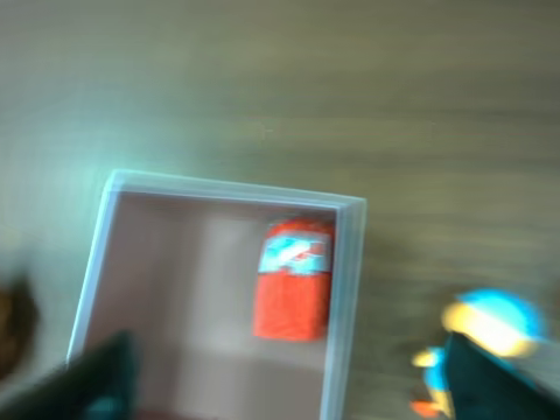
> i need the depth for pixel (x=543, y=239)
(in cm) A rough figure will do.
~32 centimeters
> is pixel (x=406, y=321) nearer to camera compared to pixel (x=152, y=65)
yep
> Can you tell how far pixel (x=219, y=326) is from the camera (cm)? A rough figure will do.
~35 centimeters
> How far into the scene is pixel (x=270, y=238), counting from the camera (cm)? A rough figure will do.
~30 centimeters
> depth from camera for pixel (x=1, y=341)
(in cm) A rough figure will do.
~37 centimeters
> Is the camera more than 20 centimeters away from pixel (x=179, y=156)?
yep
